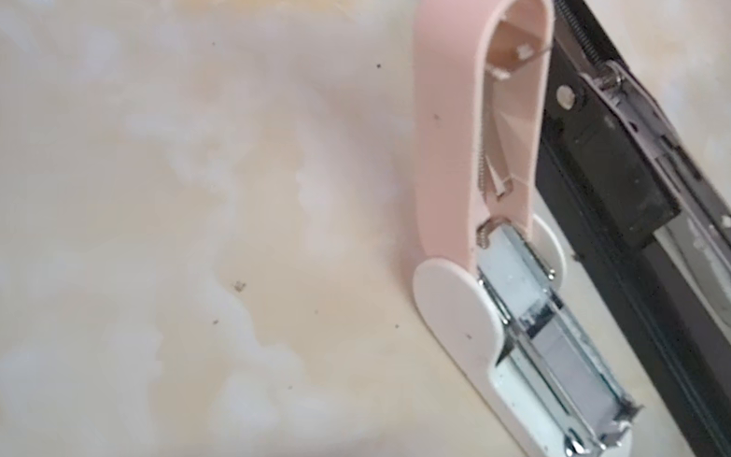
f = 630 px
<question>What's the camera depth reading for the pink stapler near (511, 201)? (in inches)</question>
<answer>5.5 inches.</answer>
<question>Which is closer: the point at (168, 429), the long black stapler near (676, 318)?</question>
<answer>The point at (168, 429).</answer>
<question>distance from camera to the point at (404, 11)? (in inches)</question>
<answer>7.5 inches.</answer>
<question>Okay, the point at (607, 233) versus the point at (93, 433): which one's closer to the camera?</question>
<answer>The point at (93, 433).</answer>
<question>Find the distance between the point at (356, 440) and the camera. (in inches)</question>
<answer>5.4 inches.</answer>
